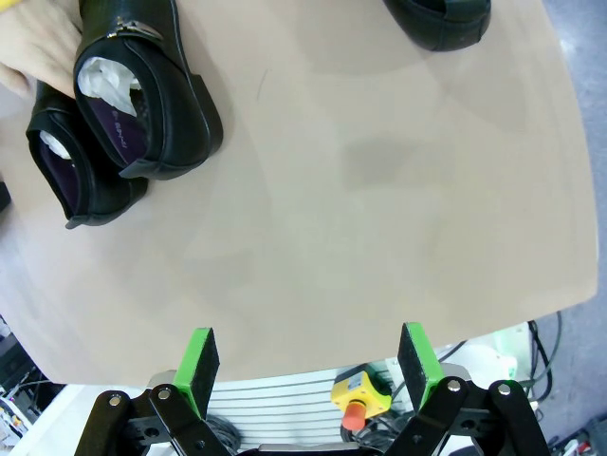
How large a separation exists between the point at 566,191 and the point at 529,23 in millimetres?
148

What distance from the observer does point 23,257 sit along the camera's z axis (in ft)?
1.61

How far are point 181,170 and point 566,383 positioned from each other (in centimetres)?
190.9

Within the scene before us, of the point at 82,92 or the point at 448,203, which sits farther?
the point at 448,203

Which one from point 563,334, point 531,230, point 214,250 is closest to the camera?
point 531,230

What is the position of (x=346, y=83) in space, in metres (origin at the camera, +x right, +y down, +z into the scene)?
(0.033, -0.120, 0.256)

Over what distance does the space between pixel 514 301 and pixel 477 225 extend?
98 millimetres

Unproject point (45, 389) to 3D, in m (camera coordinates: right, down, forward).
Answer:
(-2.468, 1.477, 2.350)

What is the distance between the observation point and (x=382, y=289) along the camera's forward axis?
0.33 meters

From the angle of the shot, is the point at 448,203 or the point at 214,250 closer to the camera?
the point at 448,203

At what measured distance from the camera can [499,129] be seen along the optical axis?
0.24 metres

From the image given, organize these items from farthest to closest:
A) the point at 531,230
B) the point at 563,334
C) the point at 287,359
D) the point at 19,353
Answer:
the point at 19,353
the point at 563,334
the point at 287,359
the point at 531,230

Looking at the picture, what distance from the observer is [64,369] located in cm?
63.1

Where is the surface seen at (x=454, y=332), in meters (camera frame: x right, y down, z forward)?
(0.159, 0.104, 0.331)

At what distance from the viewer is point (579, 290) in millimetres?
273

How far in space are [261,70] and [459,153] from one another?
7.01 inches

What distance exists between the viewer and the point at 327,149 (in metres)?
0.28

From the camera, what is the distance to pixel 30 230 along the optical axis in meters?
0.45

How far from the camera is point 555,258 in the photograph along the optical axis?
268 millimetres

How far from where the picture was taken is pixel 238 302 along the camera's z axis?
38.2cm

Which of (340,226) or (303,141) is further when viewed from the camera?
(340,226)

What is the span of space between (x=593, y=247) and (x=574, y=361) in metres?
1.50

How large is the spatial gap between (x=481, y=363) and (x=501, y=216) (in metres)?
0.30
